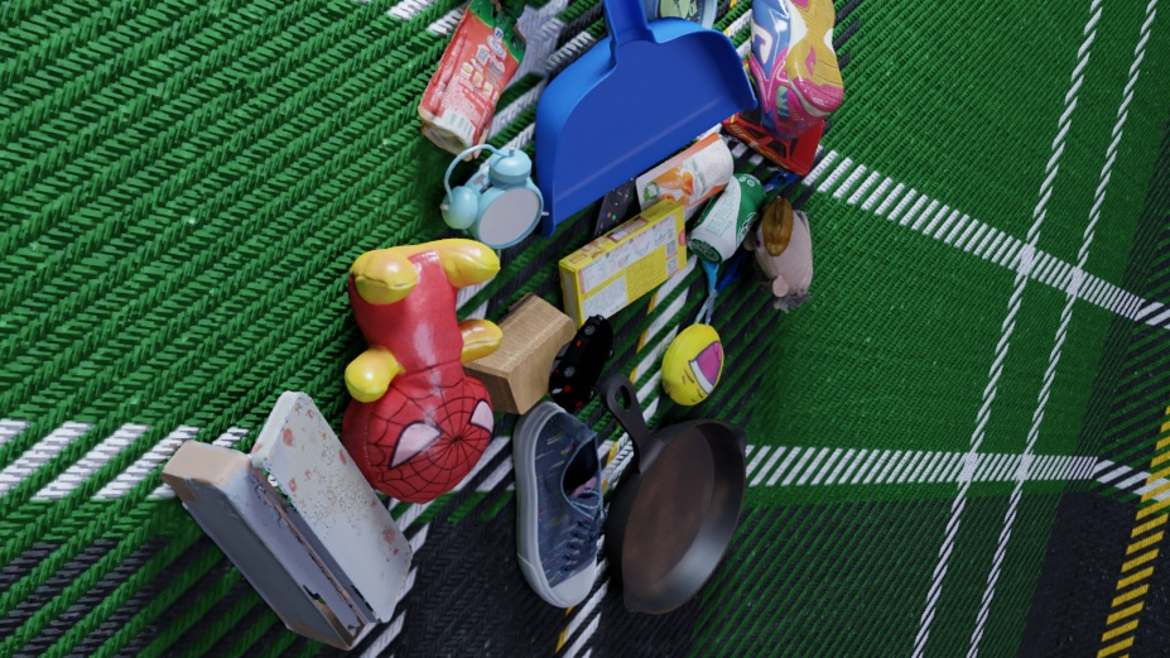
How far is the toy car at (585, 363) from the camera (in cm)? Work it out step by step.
Edge pixels: (603, 316), (560, 405)
Real size ≈ 8.8 cm
Apparent size = sqrt((603 - 560)^2 + (405 - 316)^2) = 99 px
Focal length ≈ 1160 px
Depth = focal length * real size / apparent size = 1160 * 8.8 / 99 = 103.1 cm
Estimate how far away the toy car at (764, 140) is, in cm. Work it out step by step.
Edge pixels: (722, 126), (820, 140)
Real size ≈ 11.1 cm
Apparent size = sqrt((820 - 722)^2 + (140 - 126)^2) = 99 px
Depth = focal length * real size / apparent size = 1160 * 11.1 / 99 = 130.1 cm
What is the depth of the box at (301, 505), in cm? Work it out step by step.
Edge pixels: (192, 441), (352, 648)
Real size ≈ 19.8 cm
Apparent size = sqrt((352 - 192)^2 + (648 - 441)^2) = 262 px
Depth = focal length * real size / apparent size = 1160 * 19.8 / 262 = 87.7 cm
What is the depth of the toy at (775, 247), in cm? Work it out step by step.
Edge pixels: (765, 206), (808, 298)
Real size ≈ 11.5 cm
Apparent size = sqrt((808 - 765)^2 + (298 - 206)^2) = 102 px
Depth = focal length * real size / apparent size = 1160 * 11.5 / 102 = 130.8 cm
